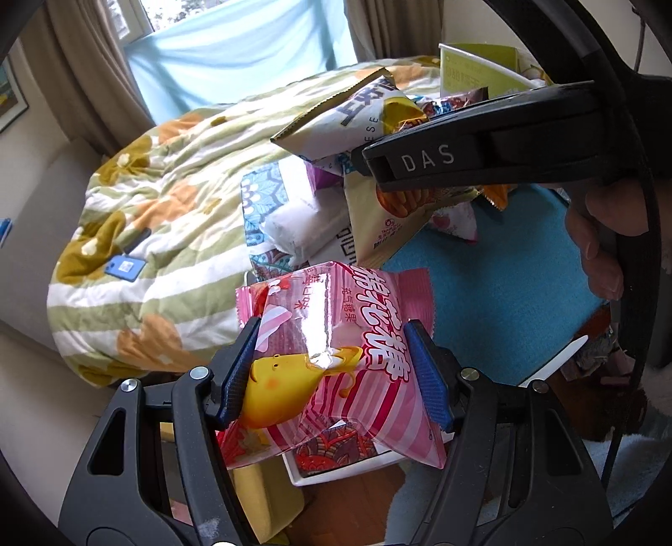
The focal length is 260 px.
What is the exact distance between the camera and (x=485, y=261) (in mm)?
226

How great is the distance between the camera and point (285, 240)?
0.257 meters

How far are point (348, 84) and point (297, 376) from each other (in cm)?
102.8

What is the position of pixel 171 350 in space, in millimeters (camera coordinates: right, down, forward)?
(-387, 216, 496)

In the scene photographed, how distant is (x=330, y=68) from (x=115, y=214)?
4.488 feet

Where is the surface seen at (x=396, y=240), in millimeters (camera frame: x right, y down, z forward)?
(37, -11, 155)

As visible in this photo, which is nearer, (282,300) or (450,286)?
(282,300)

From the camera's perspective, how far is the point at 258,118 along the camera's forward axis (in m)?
0.807

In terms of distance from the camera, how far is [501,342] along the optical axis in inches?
7.12

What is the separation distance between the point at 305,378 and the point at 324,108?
0.134m

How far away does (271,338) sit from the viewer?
0.320 ft

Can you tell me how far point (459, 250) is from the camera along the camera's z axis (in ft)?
0.785

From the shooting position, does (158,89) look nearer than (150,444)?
No

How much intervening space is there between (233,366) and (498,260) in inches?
9.68

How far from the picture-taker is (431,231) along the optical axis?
25.7cm

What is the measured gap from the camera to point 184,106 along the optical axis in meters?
1.102

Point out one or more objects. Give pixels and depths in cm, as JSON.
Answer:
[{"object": "white tray", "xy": [336, 473], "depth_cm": 14.2}, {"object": "teal cloth", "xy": [496, 290], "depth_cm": 20.8}, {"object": "pink marshmallow-candy bag", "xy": [336, 357], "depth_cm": 8.4}]

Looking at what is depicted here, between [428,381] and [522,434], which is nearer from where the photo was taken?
[522,434]
